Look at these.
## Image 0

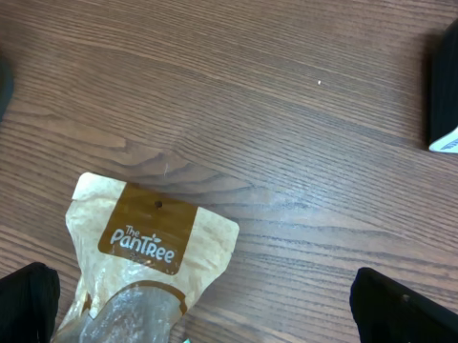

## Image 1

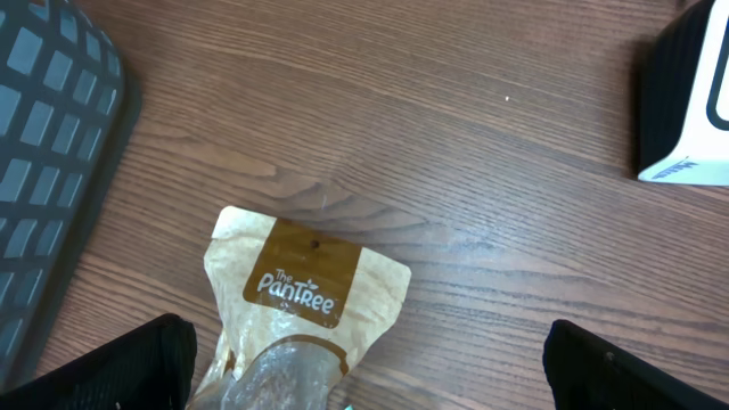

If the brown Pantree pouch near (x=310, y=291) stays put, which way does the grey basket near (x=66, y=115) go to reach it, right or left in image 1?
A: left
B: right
B

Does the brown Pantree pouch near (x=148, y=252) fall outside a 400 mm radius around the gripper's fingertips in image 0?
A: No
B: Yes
A

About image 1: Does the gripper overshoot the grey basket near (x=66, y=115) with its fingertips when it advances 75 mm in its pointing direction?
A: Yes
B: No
B

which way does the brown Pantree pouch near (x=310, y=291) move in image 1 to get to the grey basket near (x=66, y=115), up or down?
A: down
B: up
B

